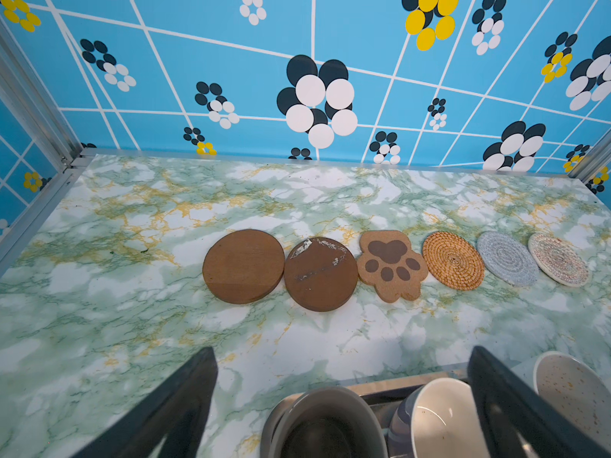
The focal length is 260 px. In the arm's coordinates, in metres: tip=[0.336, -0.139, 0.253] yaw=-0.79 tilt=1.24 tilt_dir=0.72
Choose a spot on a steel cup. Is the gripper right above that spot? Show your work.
Steel cup: pixel (324, 420)
Going straight down, the gripper lands at: (300, 437)
Offset right in the image: about 0.023 m
Offset up in the image: about 0.012 m
Image right, in the arm's axes = (cos(yaw), sin(yaw)) = (cos(-0.79), sin(-0.79)) = (0.704, -0.710)
Image up, in the arm's axes = (-sin(yaw), cos(yaw)) = (0.710, 0.704)
Move = offset right * image right + offset up * image up = 0.023 * (0.704, -0.710) + 0.012 * (0.710, 0.704) = (0.025, -0.008) m
Target = tip + move = (0.336, -0.139) + (0.025, -0.008) = (0.361, -0.147) m
Distance to move = sqrt(0.025^2 + (-0.008)^2) = 0.026 m
Lined up (within 0.02 m)? 0.026 >= 0.02, so no
